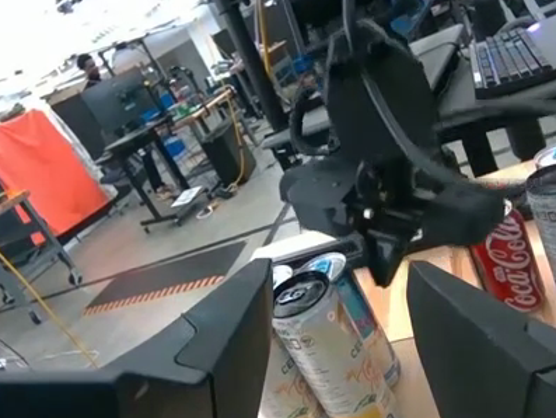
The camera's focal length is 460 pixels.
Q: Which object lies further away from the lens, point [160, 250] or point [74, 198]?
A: point [74, 198]
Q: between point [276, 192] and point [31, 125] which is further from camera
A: point [31, 125]
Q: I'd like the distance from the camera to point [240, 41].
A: 1.11 metres
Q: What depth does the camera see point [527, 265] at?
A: 0.45 metres
